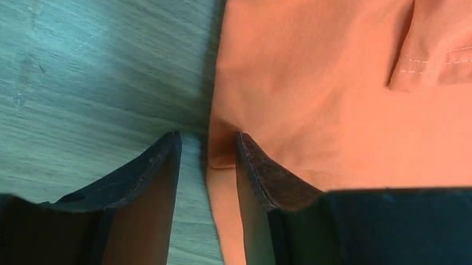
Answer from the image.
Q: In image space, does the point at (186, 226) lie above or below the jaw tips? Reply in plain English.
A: In the frame, the point at (186, 226) is below the jaw tips.
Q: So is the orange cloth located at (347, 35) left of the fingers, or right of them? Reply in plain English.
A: That's right.
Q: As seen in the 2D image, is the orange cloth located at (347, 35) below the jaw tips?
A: No.
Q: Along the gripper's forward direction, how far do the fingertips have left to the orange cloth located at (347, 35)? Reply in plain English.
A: I'd say 3.0 centimetres.
